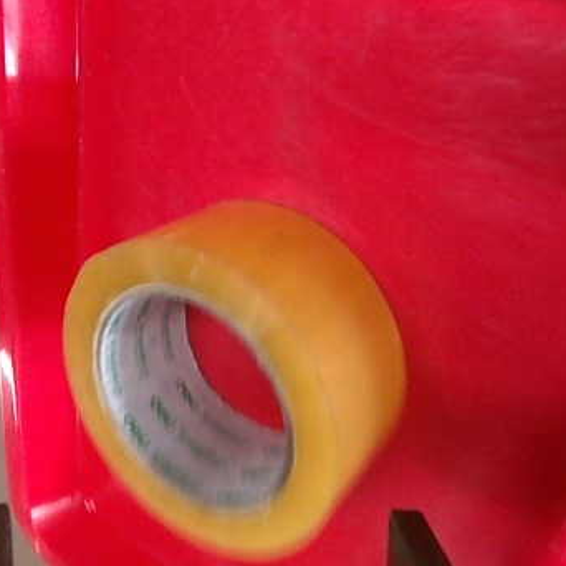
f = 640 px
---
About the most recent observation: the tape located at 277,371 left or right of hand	right
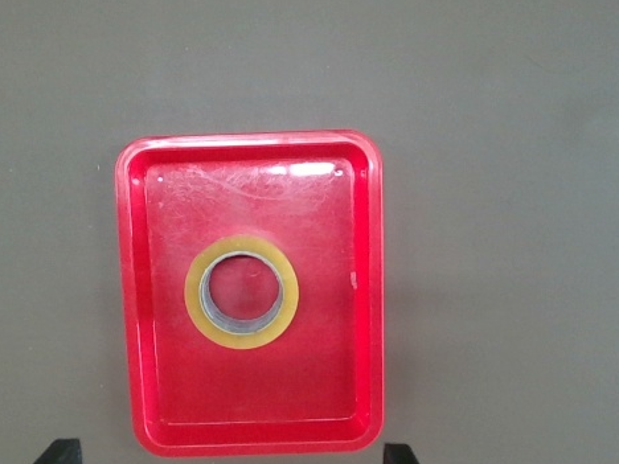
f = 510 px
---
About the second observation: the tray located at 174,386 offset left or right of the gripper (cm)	left by 9.0
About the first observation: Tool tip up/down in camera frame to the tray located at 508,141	up
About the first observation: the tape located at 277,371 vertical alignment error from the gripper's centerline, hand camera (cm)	up by 3.6
